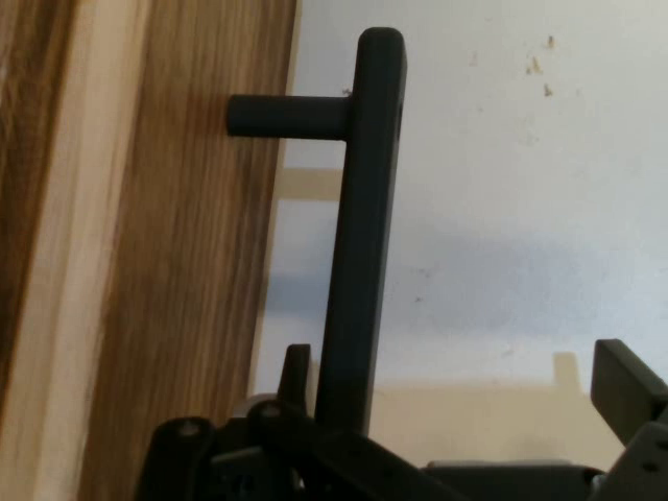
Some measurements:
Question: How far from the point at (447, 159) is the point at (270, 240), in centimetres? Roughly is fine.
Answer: Roughly 8cm in a straight line.

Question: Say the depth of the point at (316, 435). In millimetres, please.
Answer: It's roughly 114mm from the lens.

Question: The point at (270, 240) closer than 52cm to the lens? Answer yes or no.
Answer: Yes

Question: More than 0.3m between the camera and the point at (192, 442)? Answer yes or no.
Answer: No

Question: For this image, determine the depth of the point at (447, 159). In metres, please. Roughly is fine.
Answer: The point at (447, 159) sits about 0.25m away.

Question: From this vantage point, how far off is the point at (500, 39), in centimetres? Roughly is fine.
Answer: 26cm or so.

